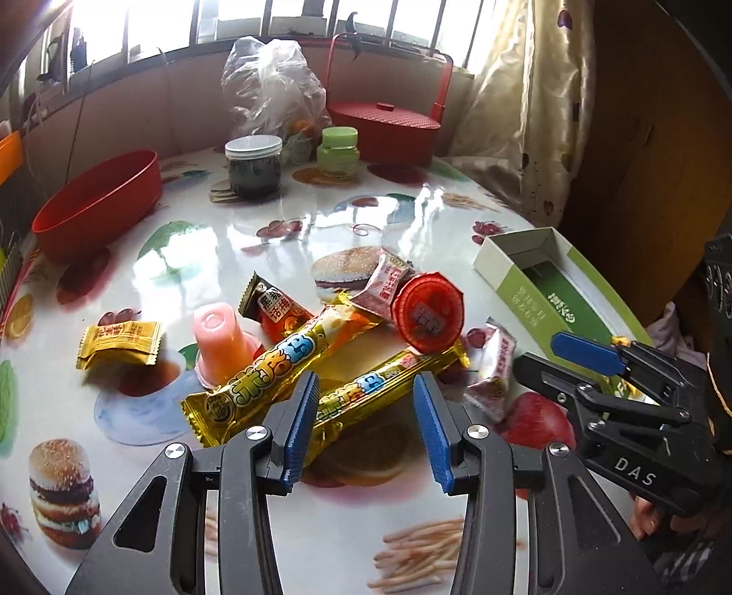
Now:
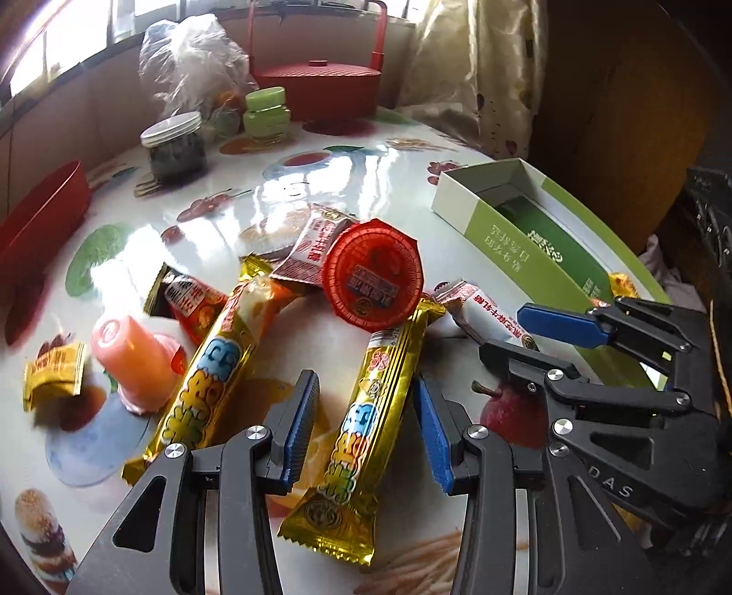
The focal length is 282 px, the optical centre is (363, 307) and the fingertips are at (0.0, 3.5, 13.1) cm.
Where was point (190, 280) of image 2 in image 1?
[279, 292]
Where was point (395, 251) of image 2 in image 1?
[447, 298]
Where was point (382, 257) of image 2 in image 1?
[438, 300]
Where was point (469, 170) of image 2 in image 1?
[508, 236]
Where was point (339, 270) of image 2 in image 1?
[407, 304]
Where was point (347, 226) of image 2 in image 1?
[410, 273]
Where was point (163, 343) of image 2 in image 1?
[248, 339]
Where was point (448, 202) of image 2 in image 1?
[487, 262]
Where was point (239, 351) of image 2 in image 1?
[312, 349]
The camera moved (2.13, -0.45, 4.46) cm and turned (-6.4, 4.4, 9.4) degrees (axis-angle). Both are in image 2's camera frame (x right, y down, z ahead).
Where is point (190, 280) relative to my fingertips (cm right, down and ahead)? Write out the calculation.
In image 1: (279, 292)
Lens distortion: too large to triangulate
Depth by eye ≈ 13.2 cm
Right of the camera ≈ -9.4 cm
Down from the camera ≈ -1.5 cm
Offset = (right, down, depth) - fingertips = (-9.4, -1.5, 13.2) - (0.0, 3.5, 13.1) = (-9.4, -5.0, 0.1) cm
Between the fingers? no
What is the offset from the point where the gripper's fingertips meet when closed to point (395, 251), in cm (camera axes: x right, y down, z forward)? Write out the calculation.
In image 1: (447, 298)
Lens distortion: too large to triangulate
Depth by eye ≈ 12.1 cm
Right of the camera = (x - centre x) * depth / focal length = (395 - 363) * 12.1 / 282 = 1.4 cm
Down from the camera = (y - centre y) * depth / focal length = (251 - 307) * 12.1 / 282 = -2.4 cm
Offset = (right, down, depth) - fingertips = (1.4, -2.4, 12.1) - (0.0, 3.5, 13.1) = (1.4, -5.9, -1.0) cm
Between the fingers? no
